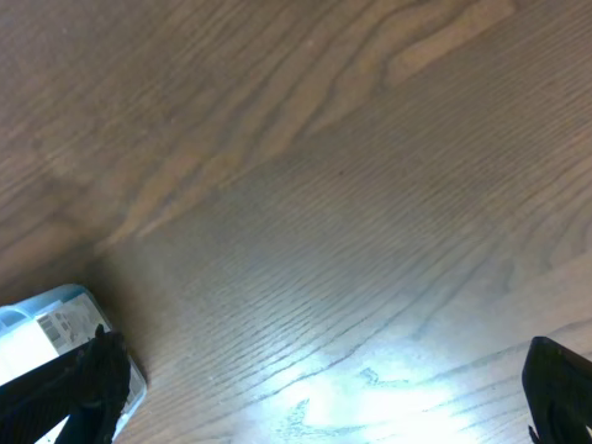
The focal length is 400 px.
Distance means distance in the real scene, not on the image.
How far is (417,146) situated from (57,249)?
0.291m

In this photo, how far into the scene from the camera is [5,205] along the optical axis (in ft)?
1.076

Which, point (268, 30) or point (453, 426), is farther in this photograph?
point (453, 426)

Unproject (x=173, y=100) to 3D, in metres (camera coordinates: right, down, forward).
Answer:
(-0.090, -0.090, 0.302)

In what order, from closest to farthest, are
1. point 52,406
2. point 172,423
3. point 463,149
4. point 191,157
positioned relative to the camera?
point 52,406 < point 463,149 < point 191,157 < point 172,423

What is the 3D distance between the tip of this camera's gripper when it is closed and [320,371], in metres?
0.242

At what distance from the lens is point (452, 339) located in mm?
305

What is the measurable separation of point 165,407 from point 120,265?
4.90 inches

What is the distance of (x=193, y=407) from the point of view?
1.107ft

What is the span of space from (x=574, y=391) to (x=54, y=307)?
12.03 inches

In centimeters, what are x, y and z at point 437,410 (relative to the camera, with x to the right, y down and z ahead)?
(11.5, 15.2, 31.5)

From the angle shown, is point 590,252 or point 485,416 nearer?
point 590,252

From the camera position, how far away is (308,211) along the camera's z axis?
303 mm

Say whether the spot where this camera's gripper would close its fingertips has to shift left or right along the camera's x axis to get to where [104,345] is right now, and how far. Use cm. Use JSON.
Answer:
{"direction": "left", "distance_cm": 4.8}

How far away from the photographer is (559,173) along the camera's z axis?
27.9 cm

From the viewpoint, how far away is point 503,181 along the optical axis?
28.4 centimetres

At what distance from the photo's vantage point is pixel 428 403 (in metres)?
0.315

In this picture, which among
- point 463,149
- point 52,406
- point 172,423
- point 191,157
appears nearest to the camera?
point 52,406

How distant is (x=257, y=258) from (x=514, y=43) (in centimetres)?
24.4

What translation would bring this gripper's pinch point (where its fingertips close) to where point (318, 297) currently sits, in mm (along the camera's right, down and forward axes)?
(11, 24, 217)

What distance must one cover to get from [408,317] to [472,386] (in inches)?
3.08

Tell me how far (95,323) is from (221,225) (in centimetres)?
12.2

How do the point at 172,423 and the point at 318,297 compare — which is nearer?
the point at 318,297

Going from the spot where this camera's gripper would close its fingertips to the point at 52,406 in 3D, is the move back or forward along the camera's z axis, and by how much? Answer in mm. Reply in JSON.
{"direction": "back", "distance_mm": 21}

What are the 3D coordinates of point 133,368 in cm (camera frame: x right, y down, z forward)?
(-13.2, 11.9, 33.6)

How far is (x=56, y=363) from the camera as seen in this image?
7.8 centimetres

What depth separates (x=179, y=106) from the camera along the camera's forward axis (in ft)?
0.992
